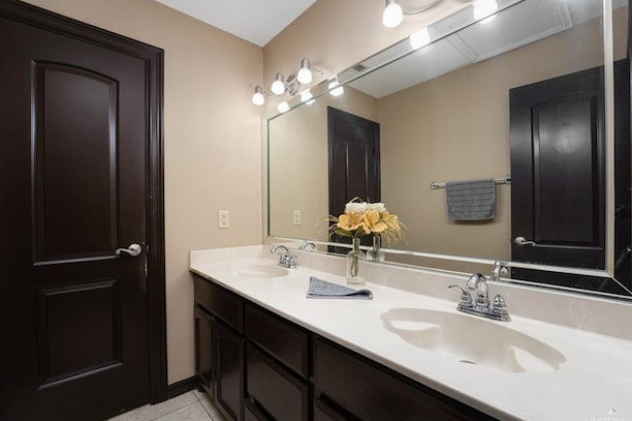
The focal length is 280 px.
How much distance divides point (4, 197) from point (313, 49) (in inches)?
69.2

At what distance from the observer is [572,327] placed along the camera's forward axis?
2.69 feet

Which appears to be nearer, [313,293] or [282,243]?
[313,293]

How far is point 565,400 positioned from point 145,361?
1.93 metres

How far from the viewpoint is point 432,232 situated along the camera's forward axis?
120 centimetres

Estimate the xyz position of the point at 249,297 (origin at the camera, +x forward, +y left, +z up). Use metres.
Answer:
(1.18, 0.28, -0.37)

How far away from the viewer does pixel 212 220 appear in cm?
189

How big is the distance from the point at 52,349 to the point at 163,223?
2.61 feet

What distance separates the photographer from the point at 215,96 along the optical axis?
6.28ft

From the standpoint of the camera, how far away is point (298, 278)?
1503 mm

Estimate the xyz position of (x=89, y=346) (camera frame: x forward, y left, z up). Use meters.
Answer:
(1.49, 1.22, -0.73)

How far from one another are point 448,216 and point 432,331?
46cm

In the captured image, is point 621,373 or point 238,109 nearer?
point 621,373

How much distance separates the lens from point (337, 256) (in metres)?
1.58

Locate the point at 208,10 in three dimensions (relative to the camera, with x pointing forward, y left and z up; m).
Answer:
(1.77, 0.68, 1.25)

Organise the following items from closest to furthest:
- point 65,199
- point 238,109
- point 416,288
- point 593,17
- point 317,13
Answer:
point 593,17 < point 416,288 < point 65,199 < point 317,13 < point 238,109

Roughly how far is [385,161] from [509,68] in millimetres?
564

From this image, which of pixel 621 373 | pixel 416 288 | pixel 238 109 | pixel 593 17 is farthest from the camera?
pixel 238 109

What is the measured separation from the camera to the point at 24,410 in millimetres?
1332

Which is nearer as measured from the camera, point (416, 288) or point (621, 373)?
point (621, 373)

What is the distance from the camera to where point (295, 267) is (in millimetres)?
1777

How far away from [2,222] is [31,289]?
0.34 meters

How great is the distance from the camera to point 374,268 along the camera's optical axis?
1350 mm
